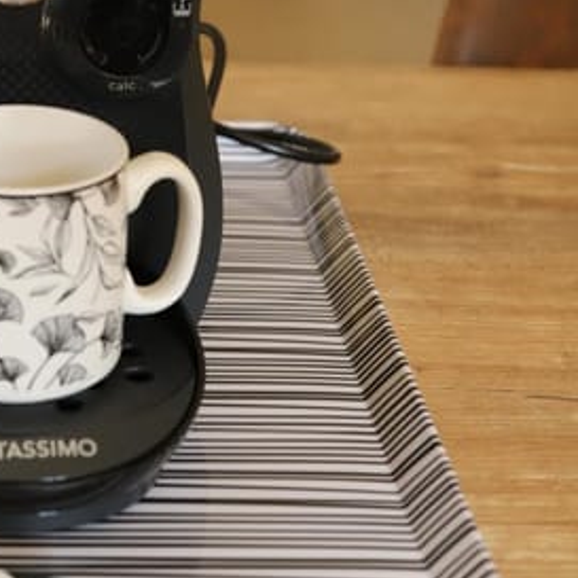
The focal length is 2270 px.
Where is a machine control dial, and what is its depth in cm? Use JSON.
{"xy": [121, 24], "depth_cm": 78.8}
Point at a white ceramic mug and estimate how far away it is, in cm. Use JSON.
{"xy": [30, 248], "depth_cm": 71.8}
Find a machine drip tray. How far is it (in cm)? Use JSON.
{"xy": [17, 437], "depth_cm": 71.5}
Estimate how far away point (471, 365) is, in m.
0.80
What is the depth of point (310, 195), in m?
0.94
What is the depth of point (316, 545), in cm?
69.8
